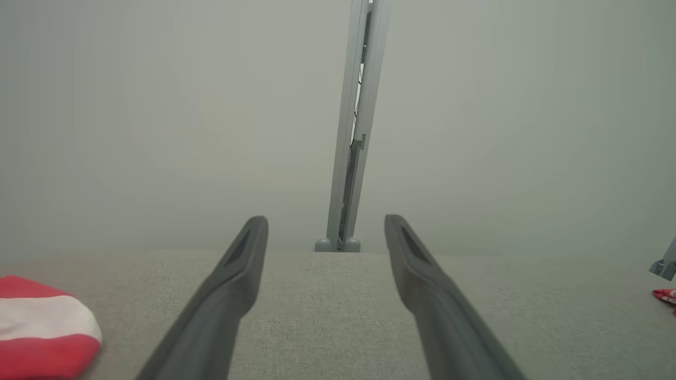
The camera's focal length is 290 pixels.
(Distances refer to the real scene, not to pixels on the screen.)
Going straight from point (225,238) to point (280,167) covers 22 centimeters.
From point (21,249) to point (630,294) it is 116 centimeters.
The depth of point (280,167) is 65 centimeters.
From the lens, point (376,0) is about 57 centimeters away.
